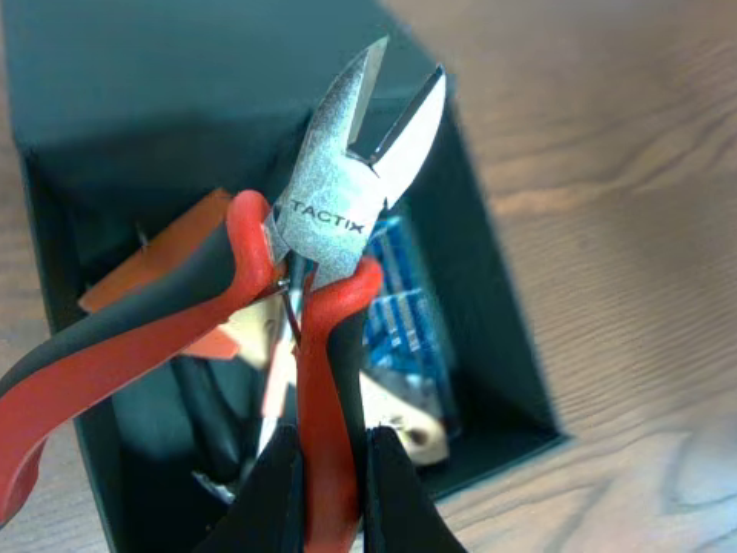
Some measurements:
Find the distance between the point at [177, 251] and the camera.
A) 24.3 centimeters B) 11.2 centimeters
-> A
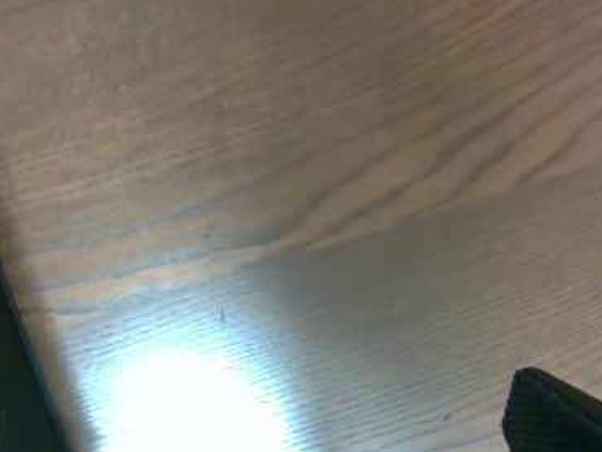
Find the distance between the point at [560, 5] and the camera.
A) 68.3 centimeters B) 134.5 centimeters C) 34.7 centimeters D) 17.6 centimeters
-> C
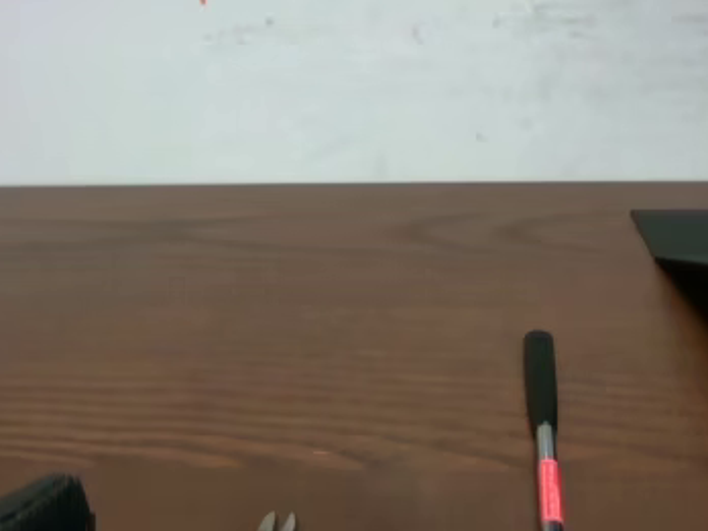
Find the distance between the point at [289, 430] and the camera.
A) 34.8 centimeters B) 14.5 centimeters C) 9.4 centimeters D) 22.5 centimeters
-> A
